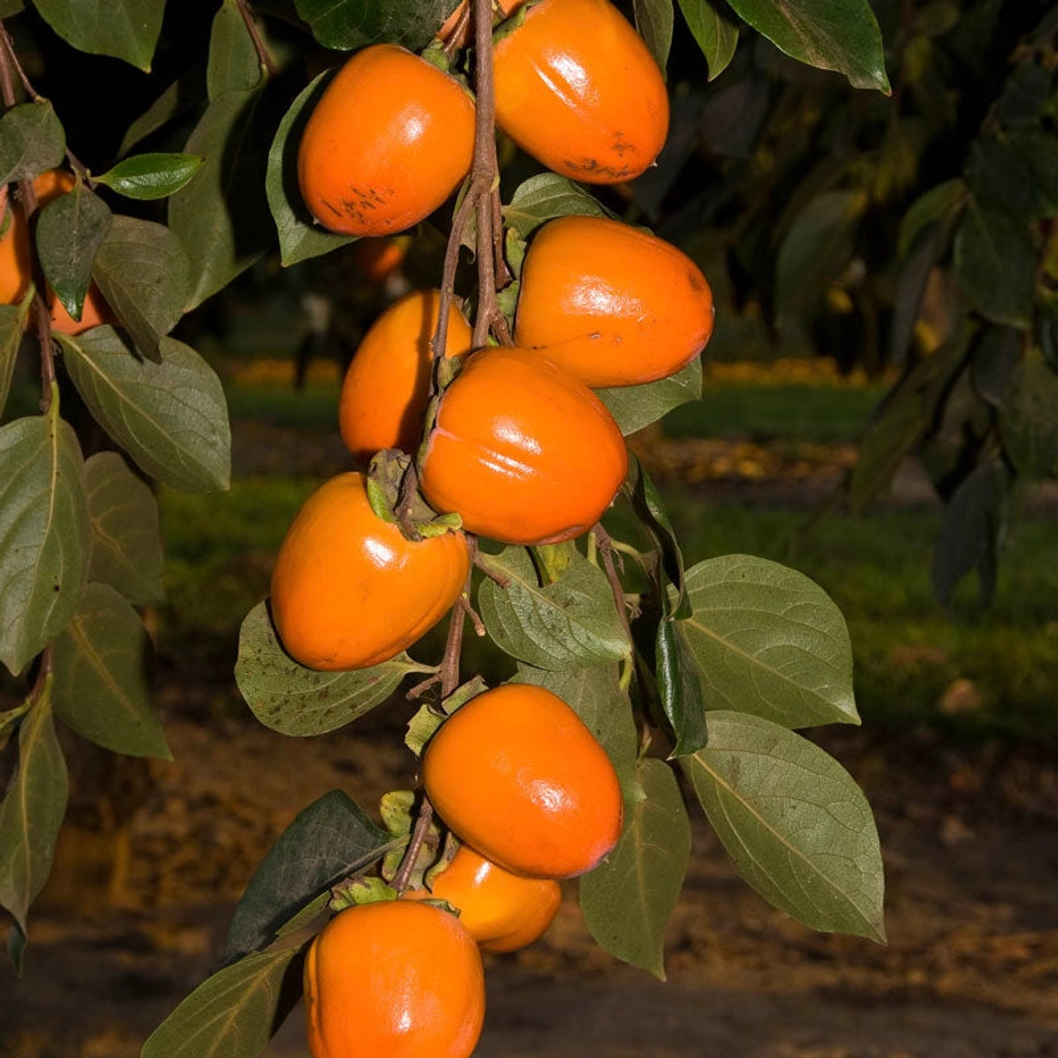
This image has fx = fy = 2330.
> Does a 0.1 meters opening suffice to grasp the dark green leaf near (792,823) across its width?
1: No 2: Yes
2
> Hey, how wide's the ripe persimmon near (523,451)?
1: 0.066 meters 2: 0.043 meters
1
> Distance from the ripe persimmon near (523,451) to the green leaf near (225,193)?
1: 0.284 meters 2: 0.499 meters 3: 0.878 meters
1
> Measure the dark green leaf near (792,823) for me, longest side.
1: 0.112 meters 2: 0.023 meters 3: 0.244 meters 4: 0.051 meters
1
